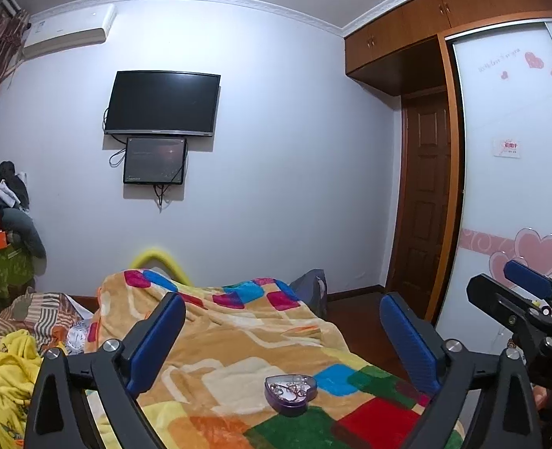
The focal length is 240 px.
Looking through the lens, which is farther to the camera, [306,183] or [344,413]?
[306,183]

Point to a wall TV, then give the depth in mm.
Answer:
[163,103], 1252 mm

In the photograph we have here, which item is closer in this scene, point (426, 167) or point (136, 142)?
point (136, 142)

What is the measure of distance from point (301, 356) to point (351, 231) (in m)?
1.668

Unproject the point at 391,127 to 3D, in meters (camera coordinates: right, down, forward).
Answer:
(1.138, -0.965, 2.067)

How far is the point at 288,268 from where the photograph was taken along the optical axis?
6.119 ft

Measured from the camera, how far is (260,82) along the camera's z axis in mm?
1536

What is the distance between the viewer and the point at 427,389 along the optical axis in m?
0.076

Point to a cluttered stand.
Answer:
(0, 245)

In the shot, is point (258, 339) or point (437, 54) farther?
point (437, 54)

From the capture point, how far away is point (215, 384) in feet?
1.299

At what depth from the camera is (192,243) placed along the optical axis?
61.27 inches

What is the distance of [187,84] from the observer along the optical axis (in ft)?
4.198

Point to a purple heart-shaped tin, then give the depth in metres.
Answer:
[291, 391], 0.378 metres

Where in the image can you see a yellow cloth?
[4,374]

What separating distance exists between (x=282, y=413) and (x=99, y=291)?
762 mm

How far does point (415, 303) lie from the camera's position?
1.854m

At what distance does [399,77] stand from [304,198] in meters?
1.368

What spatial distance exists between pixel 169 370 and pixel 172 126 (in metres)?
1.347

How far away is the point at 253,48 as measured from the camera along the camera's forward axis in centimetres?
145.8

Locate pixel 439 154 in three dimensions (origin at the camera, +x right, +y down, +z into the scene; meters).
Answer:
(1.371, -0.593, 1.638)
